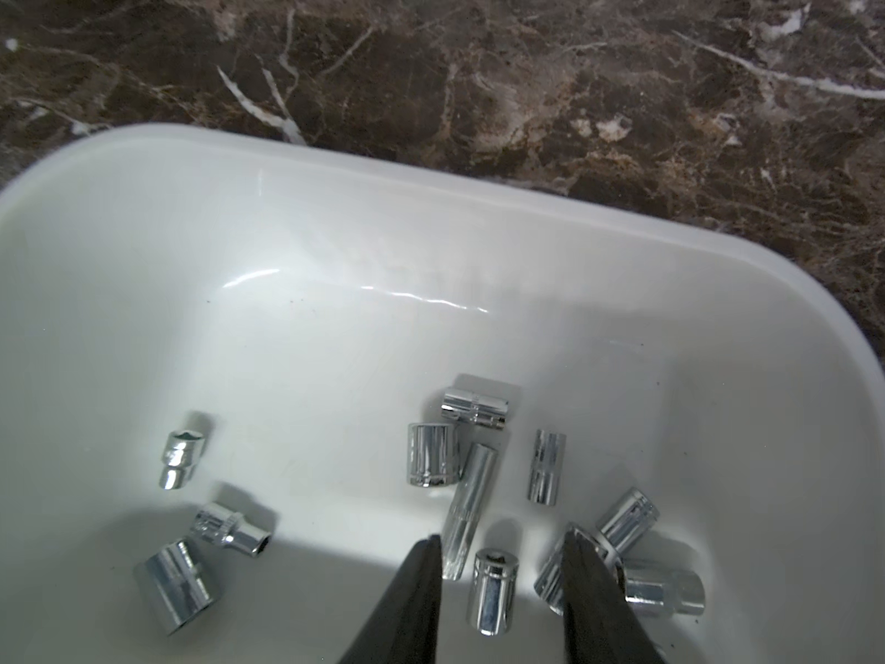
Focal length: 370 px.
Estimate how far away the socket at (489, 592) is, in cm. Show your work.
True span ≈ 1.5 cm
Opposite edges: (472, 591), (513, 595)
Apparent span = √((513 - 472)² + (595 - 591)²) = 41 px
Depth = focal length × true span / apparent span = 370 × 1.5 / 41 = 13.5 cm
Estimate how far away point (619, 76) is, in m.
0.18
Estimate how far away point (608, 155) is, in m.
0.17
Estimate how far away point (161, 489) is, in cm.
14.7
